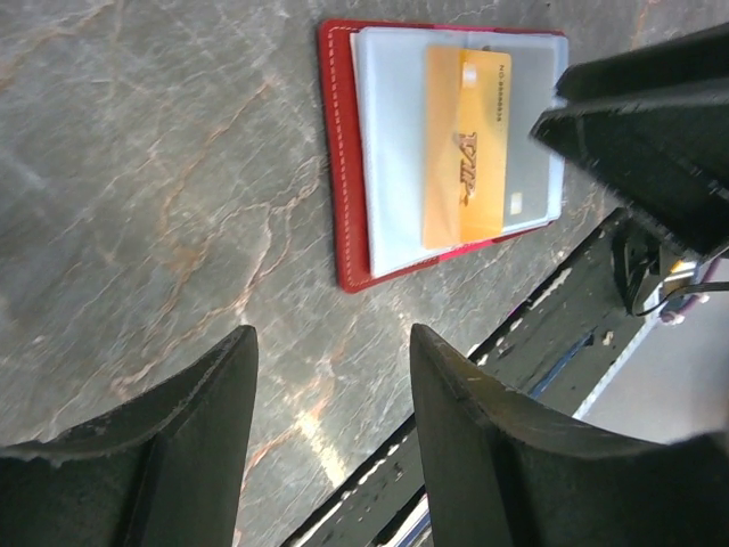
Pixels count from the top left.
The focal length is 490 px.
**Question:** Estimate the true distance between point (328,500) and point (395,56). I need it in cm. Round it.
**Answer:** Roughly 20 centimetres

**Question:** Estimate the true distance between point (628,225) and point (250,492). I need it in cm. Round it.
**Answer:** Roughly 31 centimetres

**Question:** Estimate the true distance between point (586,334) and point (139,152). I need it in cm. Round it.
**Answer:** Roughly 32 centimetres

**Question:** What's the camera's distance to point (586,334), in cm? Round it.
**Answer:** Roughly 36 centimetres

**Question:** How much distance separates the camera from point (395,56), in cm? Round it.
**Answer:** Roughly 19 centimetres

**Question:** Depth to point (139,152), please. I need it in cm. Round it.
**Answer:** Roughly 15 centimetres

